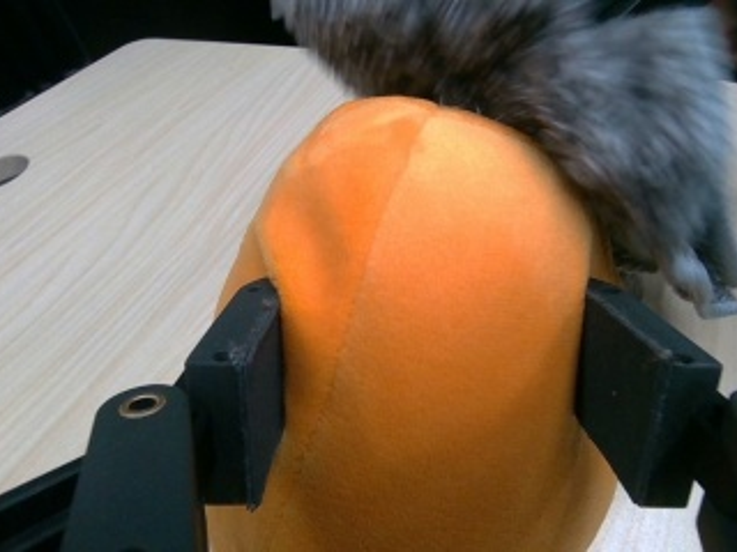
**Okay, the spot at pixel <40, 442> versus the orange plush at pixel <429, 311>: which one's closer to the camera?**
the orange plush at pixel <429, 311>

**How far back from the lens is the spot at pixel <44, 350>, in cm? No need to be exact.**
25 cm

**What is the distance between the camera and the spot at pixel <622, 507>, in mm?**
168 mm

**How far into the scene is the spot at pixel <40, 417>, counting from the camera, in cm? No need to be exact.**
22 cm

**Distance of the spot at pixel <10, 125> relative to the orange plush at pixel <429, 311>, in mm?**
502 mm

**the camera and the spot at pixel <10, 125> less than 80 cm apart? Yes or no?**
yes

